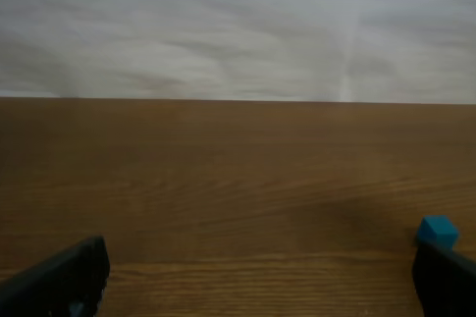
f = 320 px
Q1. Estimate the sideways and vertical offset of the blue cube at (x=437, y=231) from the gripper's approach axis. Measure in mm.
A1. right 171, down 150

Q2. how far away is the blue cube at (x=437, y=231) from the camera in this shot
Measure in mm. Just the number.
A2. 320

